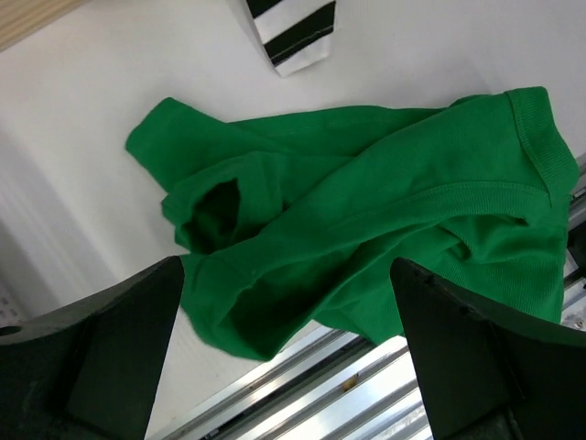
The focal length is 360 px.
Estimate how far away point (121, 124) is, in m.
0.287
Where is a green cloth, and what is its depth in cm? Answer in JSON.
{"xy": [294, 210], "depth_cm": 24.1}
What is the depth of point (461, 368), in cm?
9.3
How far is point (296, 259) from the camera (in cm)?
20.3
